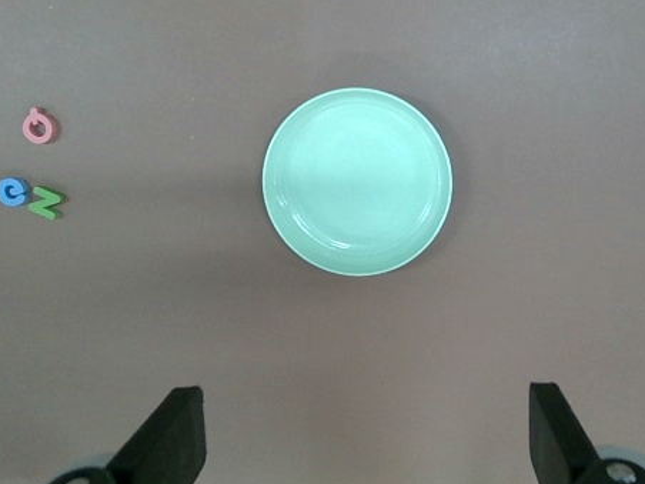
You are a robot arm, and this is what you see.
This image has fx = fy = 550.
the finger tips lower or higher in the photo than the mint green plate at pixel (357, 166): Lower.
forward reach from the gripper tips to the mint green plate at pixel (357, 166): 0.438 meters.
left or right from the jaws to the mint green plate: Left.
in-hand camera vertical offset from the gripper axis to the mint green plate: 0.039 meters up.
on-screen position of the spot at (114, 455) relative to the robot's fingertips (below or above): Below.
